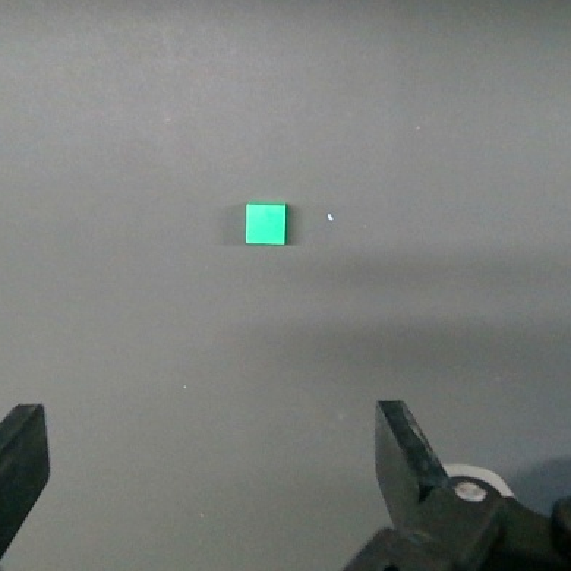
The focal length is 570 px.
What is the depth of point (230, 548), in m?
0.601
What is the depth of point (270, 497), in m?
0.589
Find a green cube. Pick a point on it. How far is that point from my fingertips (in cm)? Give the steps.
Where the fingertips would meet: at (213, 440), depth ≈ 16.4 cm
Green cube: at (265, 218), depth ≈ 51.1 cm
Ahead = object depth − fingertip depth = 51.1 − 16.4 = 34.7 cm
Right of the fingertips ≈ 2.5 cm
Down from the fingertips ≈ -6.9 cm
Distance = √(ahead² + right² + down²) = √(34.7² + 2.5² + (-6.9)²) = 35.5 cm
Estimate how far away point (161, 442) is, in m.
0.588
